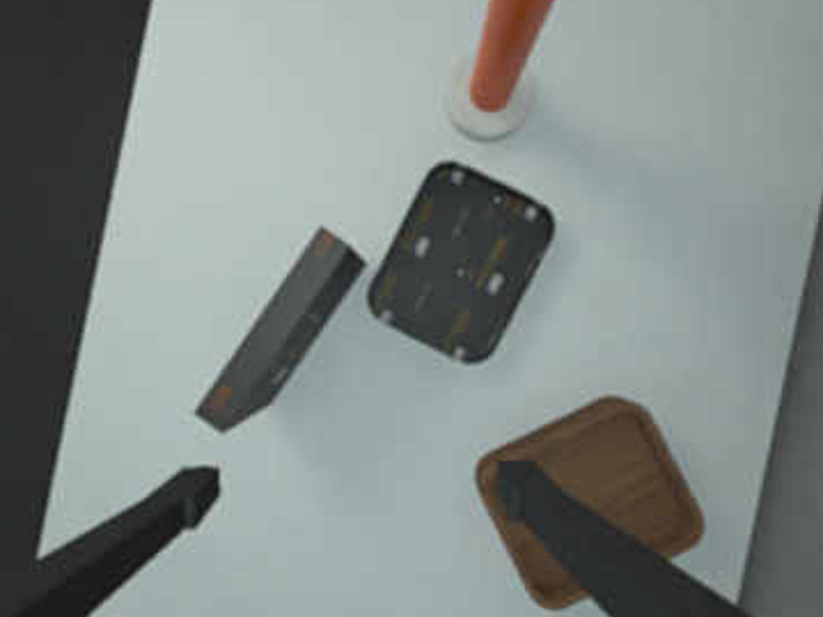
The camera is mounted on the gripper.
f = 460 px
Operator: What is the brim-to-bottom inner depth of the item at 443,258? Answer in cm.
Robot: 2.4 centimeters
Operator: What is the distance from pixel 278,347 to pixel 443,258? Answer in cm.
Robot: 20.5 centimeters
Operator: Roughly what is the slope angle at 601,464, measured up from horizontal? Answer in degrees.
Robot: 0°
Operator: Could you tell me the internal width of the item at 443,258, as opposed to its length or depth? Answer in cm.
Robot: 13.8 centimeters
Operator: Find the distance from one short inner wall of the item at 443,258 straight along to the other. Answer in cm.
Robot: 17.5 centimeters
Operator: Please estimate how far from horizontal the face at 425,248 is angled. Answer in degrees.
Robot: 0°
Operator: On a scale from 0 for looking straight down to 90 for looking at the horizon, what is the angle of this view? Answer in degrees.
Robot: 1°
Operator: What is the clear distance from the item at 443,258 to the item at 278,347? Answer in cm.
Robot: 1.5 centimeters
